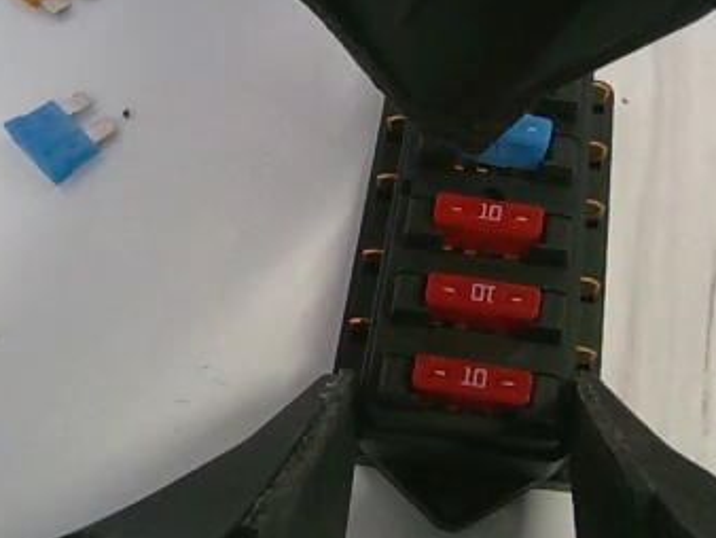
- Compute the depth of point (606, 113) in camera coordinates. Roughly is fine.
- It's roughly 17 centimetres from the lens.
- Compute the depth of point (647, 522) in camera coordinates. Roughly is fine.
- It's roughly 8 centimetres from the lens.
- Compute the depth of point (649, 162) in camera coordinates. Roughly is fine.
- It's roughly 19 centimetres from the lens.
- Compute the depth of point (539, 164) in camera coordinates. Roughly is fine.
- It's roughly 15 centimetres from the lens.
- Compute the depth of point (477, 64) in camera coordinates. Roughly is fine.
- It's roughly 11 centimetres from the lens.
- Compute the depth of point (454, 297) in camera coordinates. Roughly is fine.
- It's roughly 14 centimetres from the lens.
